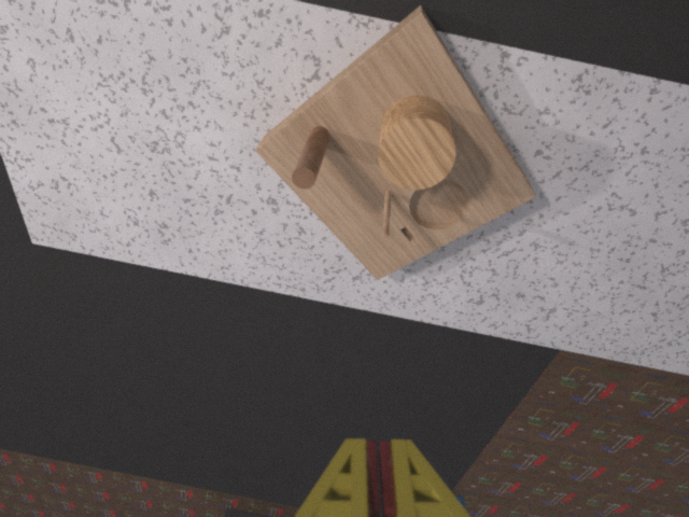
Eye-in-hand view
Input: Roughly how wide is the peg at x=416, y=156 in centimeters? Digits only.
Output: 4
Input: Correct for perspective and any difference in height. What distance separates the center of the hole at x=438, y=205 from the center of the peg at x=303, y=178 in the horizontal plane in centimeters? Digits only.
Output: 10
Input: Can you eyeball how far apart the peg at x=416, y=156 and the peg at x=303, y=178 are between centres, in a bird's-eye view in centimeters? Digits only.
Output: 6
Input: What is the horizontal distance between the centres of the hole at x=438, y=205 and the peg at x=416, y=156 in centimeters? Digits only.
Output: 6
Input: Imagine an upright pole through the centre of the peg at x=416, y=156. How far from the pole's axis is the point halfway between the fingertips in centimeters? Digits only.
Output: 2
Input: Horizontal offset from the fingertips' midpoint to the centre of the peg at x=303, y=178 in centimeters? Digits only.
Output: 5
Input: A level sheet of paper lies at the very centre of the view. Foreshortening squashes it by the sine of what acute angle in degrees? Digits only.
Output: 52
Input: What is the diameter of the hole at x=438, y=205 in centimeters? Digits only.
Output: 4
